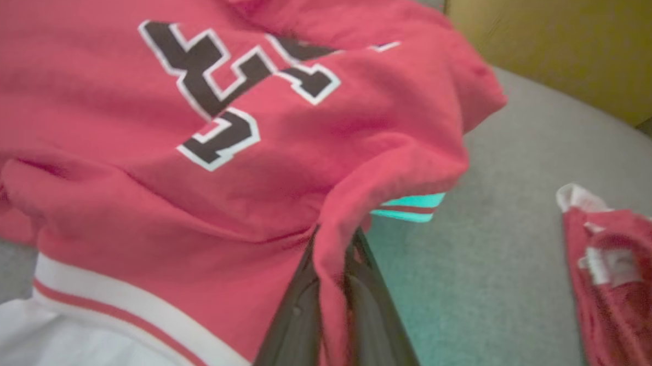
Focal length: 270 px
1. Distance of the point at 486,237 relative to the point at 418,103?
[A] 5 cm
[B] 9 cm
[C] 14 cm
B
2. Please give distance of the point at 467,364 from the point at 391,106.
[A] 39 cm
[B] 18 cm
[C] 26 cm
[D] 12 cm
D
3. Quick one: the point at 467,364 or the point at 96,93, which is farther out from the camera?
[A] the point at 96,93
[B] the point at 467,364
A
